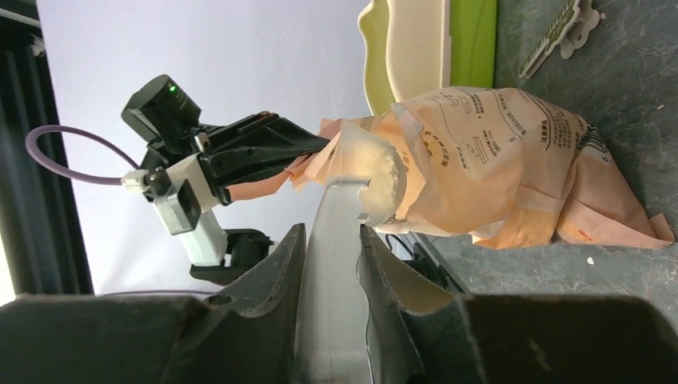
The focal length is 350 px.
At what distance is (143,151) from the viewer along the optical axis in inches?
36.49

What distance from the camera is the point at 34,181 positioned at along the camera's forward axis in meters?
2.102

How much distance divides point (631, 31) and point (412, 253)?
0.627 metres

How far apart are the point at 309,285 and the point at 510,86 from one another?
0.395 metres

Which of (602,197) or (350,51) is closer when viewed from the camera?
(602,197)

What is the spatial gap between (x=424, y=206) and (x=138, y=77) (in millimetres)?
931

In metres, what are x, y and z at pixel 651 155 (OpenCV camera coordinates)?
(0.220, -0.026, 0.240)

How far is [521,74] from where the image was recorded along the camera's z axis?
0.371 metres

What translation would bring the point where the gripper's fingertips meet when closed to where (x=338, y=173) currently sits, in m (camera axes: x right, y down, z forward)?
(0.003, -0.028, 0.032)

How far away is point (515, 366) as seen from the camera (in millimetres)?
30

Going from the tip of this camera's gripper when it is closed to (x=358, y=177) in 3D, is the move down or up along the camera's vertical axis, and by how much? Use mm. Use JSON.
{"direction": "up", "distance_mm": 26}

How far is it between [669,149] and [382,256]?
24.5 cm

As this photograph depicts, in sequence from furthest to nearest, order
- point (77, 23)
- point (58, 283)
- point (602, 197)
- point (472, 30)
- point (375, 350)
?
point (58, 283)
point (77, 23)
point (472, 30)
point (602, 197)
point (375, 350)

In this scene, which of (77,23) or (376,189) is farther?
(77,23)

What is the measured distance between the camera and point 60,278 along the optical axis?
2.266 m

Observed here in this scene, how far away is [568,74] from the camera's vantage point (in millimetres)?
317

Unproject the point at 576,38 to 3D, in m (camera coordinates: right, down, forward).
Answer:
(0.213, -0.137, 0.303)

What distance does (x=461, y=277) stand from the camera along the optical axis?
569mm

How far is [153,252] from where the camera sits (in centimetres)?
101.0

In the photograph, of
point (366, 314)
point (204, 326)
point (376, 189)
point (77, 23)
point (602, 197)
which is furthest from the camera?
point (77, 23)

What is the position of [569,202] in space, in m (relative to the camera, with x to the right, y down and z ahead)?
(0.175, 0.008, 0.258)

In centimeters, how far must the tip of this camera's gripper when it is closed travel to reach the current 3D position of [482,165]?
14.4

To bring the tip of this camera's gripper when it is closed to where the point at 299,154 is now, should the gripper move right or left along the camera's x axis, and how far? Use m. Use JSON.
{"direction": "left", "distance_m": 0.035}

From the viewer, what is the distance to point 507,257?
0.427m

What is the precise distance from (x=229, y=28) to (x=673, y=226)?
93.0cm

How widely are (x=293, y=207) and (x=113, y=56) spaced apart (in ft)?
1.987

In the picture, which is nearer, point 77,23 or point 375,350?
point 375,350
